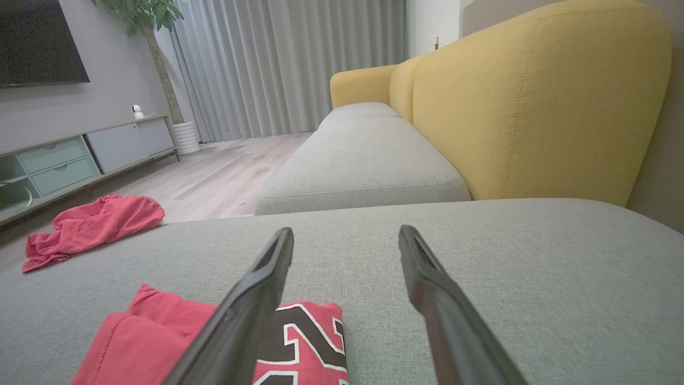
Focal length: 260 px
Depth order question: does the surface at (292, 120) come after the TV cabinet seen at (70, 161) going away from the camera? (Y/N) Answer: Y
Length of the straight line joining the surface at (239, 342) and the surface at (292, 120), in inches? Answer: In the real scene, the surface at (239, 342) and the surface at (292, 120) are separated by 155.6 in, point to point.
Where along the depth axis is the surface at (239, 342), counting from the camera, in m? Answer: The distance from the camera to the surface at (239, 342) is 0.065 m.
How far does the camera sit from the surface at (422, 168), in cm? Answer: The z-distance from the camera to the surface at (422, 168) is 67.6 cm.
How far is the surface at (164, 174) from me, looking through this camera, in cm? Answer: The estimated depth of the surface at (164, 174) from the camera is 245.2 cm.
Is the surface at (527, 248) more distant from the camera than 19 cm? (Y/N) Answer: Y
